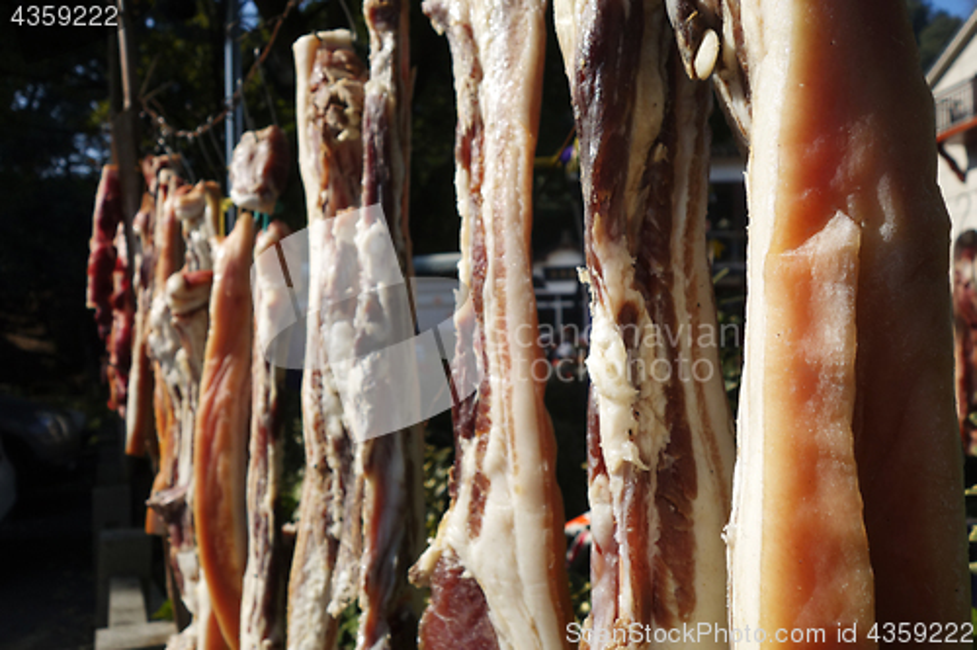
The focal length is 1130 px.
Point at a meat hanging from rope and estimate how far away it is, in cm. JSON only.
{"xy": [141, 338], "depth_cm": 160.0}
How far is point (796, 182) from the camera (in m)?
0.516
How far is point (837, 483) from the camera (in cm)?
50.5
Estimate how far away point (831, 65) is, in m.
0.512
